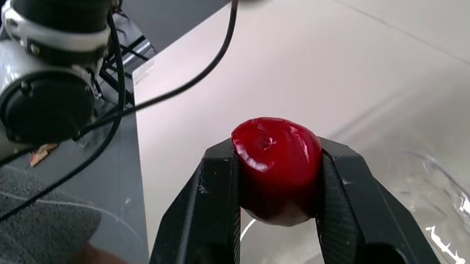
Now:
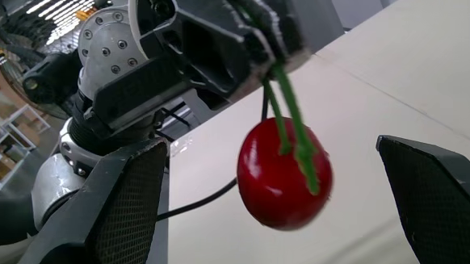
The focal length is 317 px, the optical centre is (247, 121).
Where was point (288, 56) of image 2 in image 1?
moved
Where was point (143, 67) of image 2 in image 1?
moved
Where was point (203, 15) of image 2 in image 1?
moved
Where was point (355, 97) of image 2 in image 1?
[319, 4]
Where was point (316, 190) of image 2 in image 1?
moved
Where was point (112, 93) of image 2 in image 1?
moved
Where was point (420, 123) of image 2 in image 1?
[382, 23]
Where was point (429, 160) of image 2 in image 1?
on the gripper
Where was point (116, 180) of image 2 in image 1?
on the gripper
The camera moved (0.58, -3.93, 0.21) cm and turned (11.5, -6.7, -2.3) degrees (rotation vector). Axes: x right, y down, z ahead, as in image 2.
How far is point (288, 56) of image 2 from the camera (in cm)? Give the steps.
In image 1: it moved, so can't triangulate
Depth by eye ≈ 6.6 cm
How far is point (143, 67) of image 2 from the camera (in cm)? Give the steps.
In image 1: it moved, so can't triangulate
Depth by eye ≈ 12.4 cm
